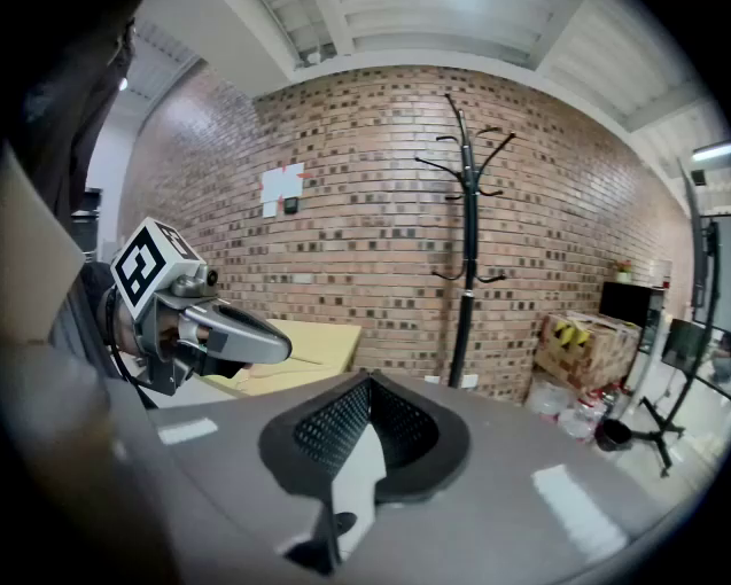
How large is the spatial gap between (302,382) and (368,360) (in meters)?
0.576

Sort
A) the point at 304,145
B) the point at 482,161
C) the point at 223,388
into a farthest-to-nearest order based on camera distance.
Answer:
1. the point at 304,145
2. the point at 482,161
3. the point at 223,388

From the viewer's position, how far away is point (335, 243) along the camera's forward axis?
0.889 meters

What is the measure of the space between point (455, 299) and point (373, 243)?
52.9 centimetres

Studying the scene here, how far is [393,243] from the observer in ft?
2.827

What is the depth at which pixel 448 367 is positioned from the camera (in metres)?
0.945

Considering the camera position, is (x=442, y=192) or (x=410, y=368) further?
(x=410, y=368)

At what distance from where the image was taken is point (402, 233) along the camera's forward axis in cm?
84.8

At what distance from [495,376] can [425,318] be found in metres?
0.671

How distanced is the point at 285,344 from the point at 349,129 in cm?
115.6

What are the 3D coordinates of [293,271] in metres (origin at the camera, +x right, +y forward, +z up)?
(-0.406, 0.936, 0.118)

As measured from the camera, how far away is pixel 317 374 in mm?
507

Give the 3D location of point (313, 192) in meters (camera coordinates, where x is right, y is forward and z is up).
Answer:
(-0.284, 0.853, 0.546)

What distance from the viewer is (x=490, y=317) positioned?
0.868 meters

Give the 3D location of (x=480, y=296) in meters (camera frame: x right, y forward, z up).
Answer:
(0.632, 0.857, -0.024)

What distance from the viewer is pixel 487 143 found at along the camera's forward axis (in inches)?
27.42

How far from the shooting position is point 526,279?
80.8 centimetres

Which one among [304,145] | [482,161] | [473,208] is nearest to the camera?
[473,208]

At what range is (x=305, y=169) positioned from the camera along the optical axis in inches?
32.78

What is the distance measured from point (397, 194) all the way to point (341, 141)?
456 mm

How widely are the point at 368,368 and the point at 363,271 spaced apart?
574mm

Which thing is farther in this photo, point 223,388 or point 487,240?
point 487,240

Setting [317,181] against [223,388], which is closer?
[223,388]
